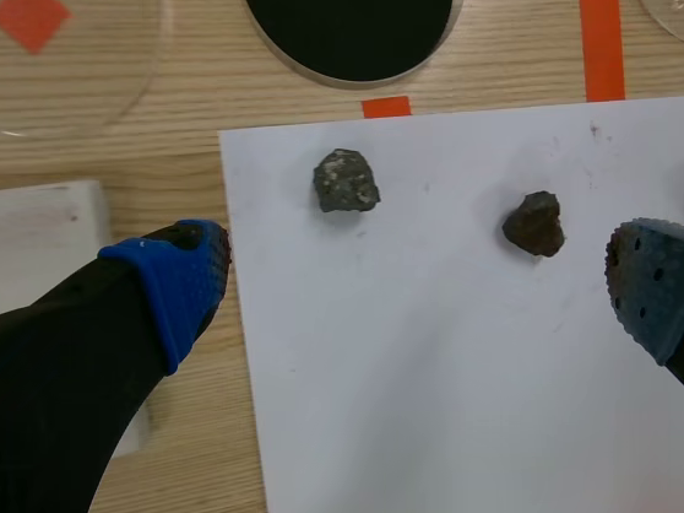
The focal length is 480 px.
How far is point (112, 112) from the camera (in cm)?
17.8
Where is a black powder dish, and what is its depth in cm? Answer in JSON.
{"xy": [358, 10], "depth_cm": 19.1}
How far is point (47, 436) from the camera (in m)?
0.065
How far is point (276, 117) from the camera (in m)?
0.190
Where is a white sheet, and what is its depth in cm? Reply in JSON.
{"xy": [451, 381], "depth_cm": 21.0}
